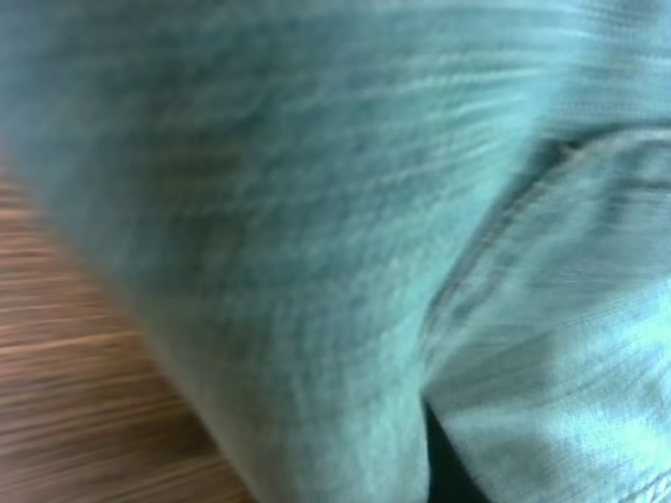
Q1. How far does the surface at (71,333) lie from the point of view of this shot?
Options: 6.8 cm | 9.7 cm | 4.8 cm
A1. 6.8 cm

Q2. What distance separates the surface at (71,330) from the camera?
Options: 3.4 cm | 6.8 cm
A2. 6.8 cm

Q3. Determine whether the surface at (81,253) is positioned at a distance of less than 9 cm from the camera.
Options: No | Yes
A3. Yes

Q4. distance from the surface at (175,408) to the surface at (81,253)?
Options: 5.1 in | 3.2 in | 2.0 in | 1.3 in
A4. 1.3 in

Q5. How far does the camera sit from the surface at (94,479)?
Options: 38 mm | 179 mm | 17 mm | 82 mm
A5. 82 mm

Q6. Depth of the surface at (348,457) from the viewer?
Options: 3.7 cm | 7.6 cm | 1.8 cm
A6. 7.6 cm

